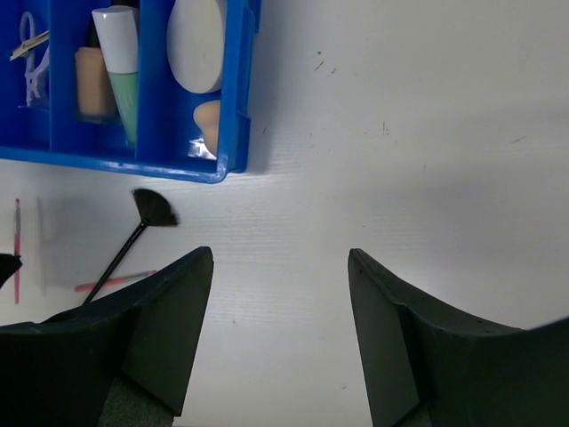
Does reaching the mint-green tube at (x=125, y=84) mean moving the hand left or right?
left
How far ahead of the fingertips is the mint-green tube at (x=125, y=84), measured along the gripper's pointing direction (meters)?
0.194 meters
